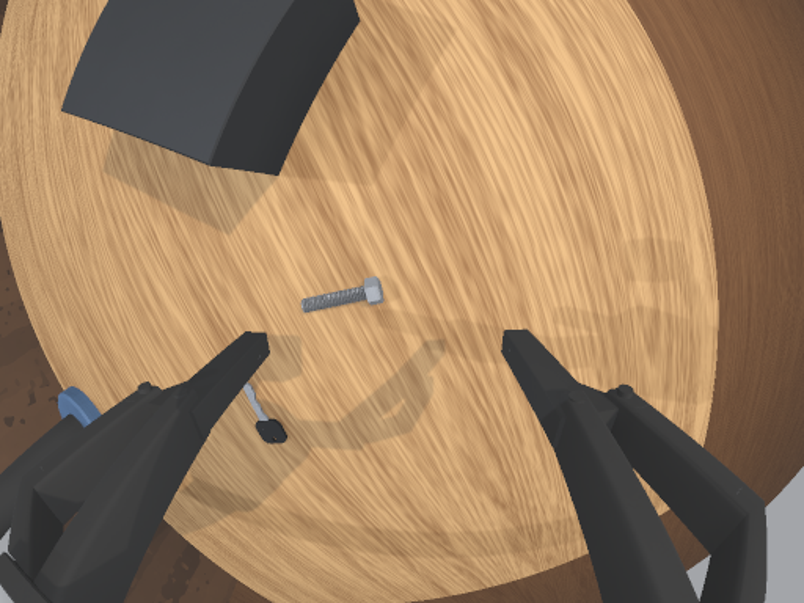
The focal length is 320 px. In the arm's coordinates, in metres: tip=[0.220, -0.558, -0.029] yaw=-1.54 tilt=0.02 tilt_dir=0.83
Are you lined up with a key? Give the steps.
Key: pixel (266, 424)
Where the gripper would land: (392, 298)
Offset right in the image ≈ -0.090 m
Offset up in the image ≈ -0.089 m
Image right, in the arm's axes = (cos(yaw), sin(yaw)) = (cos(-1.54), sin(-1.54)) = (0.031, -1.000)
Image up, in the arm's axes = (-sin(yaw), cos(yaw)) = (1.000, 0.031)
Move = offset right * image right + offset up * image up = -0.090 * (0.031, -1.000) + (-0.089) * (1.000, 0.031) = (-0.092, 0.087) m
New position = tip + move = (0.220, -0.558) + (-0.092, 0.087) = (0.128, -0.471) m
Distance to move = sqrt((-0.092)^2 + 0.087^2) = 0.127 m
Lined up (within 0.02 m)? 0.127 >= 0.02, so no
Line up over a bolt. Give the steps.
Bolt: pixel (344, 297)
Where the gripper would land: (392, 298)
Offset right in the image ≈ -0.024 m
Offset up in the image ≈ 0.004 m
Image right, in the arm's axes = (cos(yaw), sin(yaw)) = (cos(-1.54), sin(-1.54)) = (0.031, -1.000)
Image up, in the arm's axes = (-sin(yaw), cos(yaw)) = (1.000, 0.031)
Move = offset right * image right + offset up * image up = -0.024 * (0.031, -1.000) + 0.004 * (1.000, 0.031) = (0.003, 0.024) m
New position = tip + move = (0.220, -0.558) + (0.003, 0.024) = (0.223, -0.534) m
Distance to move = sqrt(0.003^2 + 0.024^2) = 0.024 m
Lined up to begin with (within 0.02 m)? 0.024 >= 0.02, so no
